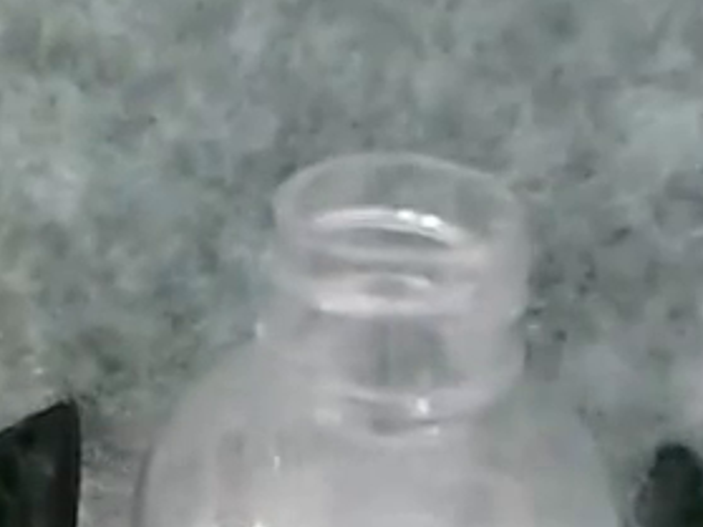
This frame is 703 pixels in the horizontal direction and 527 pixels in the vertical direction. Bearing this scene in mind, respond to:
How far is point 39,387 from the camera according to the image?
0.11m

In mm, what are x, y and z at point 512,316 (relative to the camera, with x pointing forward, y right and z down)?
(107, 15, 5)

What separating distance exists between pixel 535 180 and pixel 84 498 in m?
0.06

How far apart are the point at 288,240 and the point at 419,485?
0.088 ft

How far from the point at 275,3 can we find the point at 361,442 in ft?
0.14

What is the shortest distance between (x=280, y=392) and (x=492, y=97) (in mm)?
33

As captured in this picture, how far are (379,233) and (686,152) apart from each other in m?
0.03

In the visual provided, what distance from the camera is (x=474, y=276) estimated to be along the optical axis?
103 millimetres

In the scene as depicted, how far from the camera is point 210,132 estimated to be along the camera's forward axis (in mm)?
102

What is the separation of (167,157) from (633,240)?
4.3cm

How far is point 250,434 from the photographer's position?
110mm

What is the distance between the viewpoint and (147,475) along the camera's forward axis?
11.4 cm

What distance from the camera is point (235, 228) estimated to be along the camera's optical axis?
4.18 inches

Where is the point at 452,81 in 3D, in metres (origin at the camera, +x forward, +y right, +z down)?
(0.100, 0.009, -0.016)

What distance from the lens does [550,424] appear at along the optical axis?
112mm

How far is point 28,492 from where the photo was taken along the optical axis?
0.341 feet

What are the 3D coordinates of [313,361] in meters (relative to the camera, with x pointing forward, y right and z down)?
(0.106, -0.004, 0.009)

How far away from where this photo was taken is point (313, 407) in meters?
0.11
